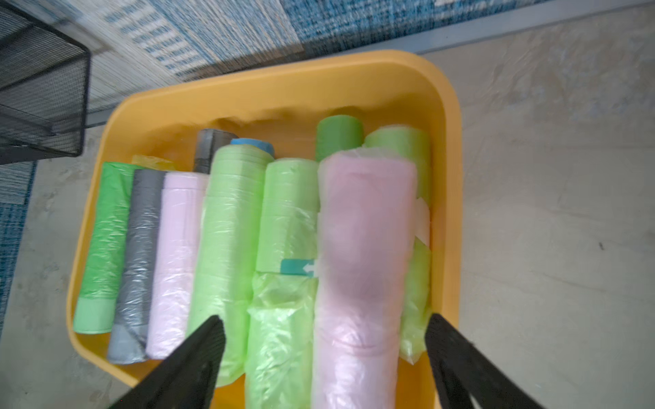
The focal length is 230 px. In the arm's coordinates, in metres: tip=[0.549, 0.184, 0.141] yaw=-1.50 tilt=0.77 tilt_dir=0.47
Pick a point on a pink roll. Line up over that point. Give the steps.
Pink roll: pixel (365, 247)
Where the gripper would land: (340, 320)
Offset right in the picture ≈ 0.014 m
Offset up in the picture ≈ 0.034 m
Picture right, in the arm's axes = (cos(yaw), sin(yaw)) = (cos(-1.50), sin(-1.50)) = (0.071, -0.997)
Picture up, in the arm's axes = (-sin(yaw), cos(yaw)) = (0.997, 0.071)
Move = offset right · picture right + offset up · picture up = 0.014 · (0.071, -0.997) + 0.034 · (0.997, 0.071) = (0.035, -0.012) m
Goal = tip + move = (0.549, 0.184) + (0.035, -0.012) = (0.584, 0.172) m
Length of the move = √(0.035² + (-0.012)²) = 0.037 m
Already lined up (within 0.02 m)? 0.037 ≥ 0.02, so no
